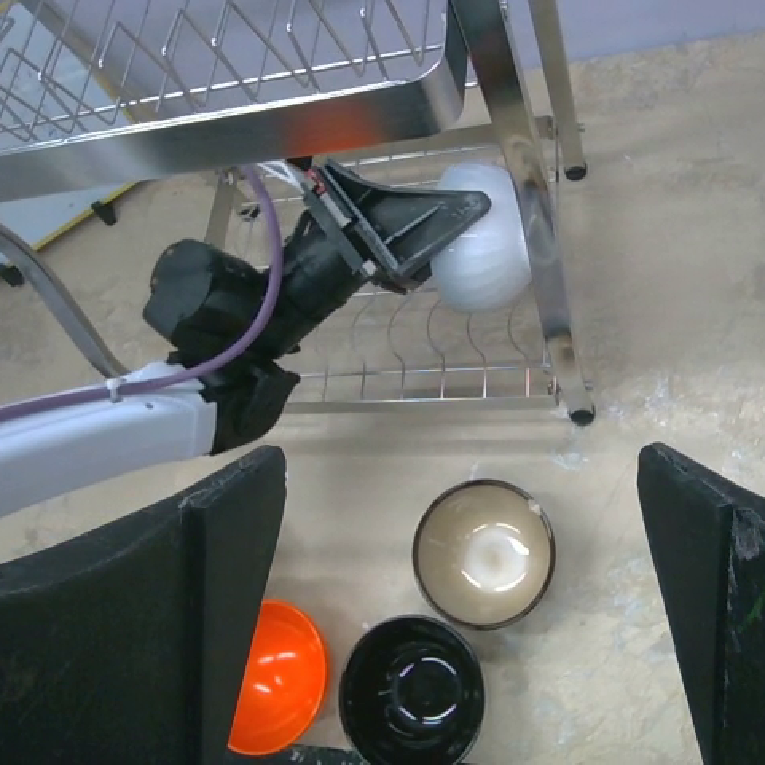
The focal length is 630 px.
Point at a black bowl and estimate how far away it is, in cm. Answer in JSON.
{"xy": [413, 694], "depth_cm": 49.6}
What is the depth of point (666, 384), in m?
0.547
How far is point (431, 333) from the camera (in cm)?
62.5
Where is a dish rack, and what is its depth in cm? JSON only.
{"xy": [292, 102], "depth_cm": 26.2}
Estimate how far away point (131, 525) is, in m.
0.097
